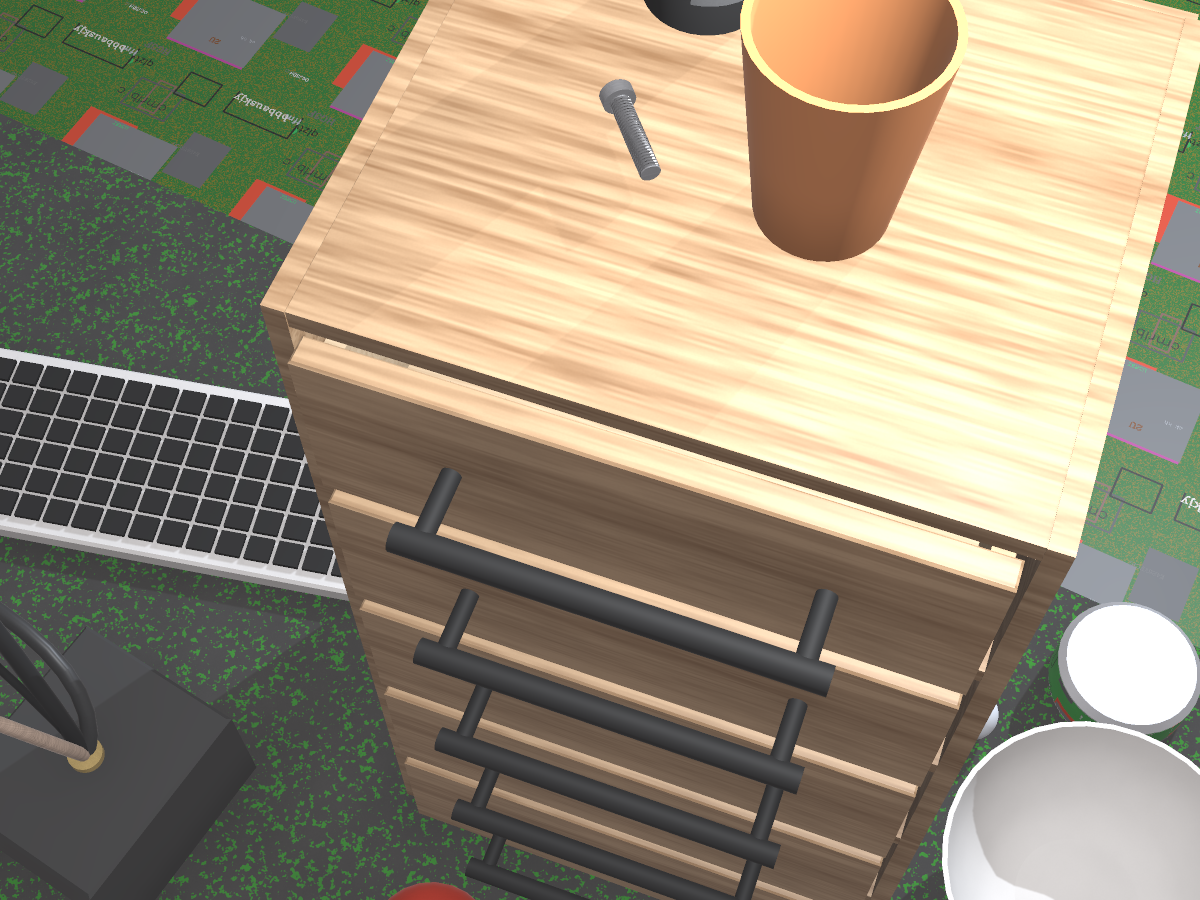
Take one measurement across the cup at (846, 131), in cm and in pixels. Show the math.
Actual size ~ 5.7 cm
Edges: (747, 131), (930, 131)
Size in pixels = 930 - 747 = 183 px
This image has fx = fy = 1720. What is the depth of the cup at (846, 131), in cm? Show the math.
Depth = focal length * actual size / size in pixels = 1720 * 5.7 / 183 = 53.6 cm
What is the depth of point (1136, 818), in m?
1.000
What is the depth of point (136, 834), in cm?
92.6
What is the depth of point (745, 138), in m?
0.616
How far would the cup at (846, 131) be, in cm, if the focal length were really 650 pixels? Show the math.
Depth = focal length * actual size / size in pixels = 650 * 5.7 / 183 = 20.2 cm
